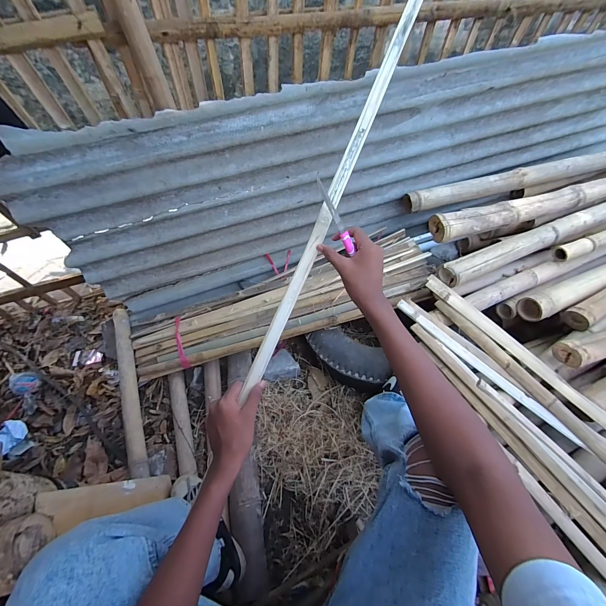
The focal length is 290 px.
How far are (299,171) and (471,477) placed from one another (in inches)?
32.79

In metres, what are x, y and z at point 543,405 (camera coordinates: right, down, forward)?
(0.548, 0.234, 0.670)

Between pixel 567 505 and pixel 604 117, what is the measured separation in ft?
4.494

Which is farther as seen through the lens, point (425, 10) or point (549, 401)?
point (425, 10)

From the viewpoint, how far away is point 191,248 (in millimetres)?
940

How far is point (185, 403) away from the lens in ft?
3.037

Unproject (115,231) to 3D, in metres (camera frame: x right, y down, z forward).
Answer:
(-0.536, -0.205, 0.838)

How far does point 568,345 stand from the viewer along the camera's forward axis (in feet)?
2.259

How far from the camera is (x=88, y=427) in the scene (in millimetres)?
924

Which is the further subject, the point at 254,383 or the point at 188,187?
the point at 188,187

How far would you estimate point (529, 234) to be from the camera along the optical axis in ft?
2.882

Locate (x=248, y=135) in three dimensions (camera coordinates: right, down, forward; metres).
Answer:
(-0.140, -0.435, 0.762)

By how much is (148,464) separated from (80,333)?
2.079ft

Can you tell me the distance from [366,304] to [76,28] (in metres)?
0.871

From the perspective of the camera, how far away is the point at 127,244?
870mm

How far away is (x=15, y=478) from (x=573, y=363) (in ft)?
3.598

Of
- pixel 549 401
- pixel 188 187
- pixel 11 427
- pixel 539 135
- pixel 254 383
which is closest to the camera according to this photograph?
pixel 254 383

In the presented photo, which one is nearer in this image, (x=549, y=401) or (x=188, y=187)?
(x=549, y=401)

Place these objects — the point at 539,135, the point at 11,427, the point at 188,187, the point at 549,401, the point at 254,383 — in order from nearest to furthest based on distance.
the point at 254,383 < the point at 549,401 < the point at 188,187 < the point at 11,427 < the point at 539,135

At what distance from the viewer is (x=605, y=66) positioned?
939mm

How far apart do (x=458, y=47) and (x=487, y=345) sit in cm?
95.8

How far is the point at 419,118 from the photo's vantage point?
2.897ft

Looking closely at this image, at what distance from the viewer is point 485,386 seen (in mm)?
581
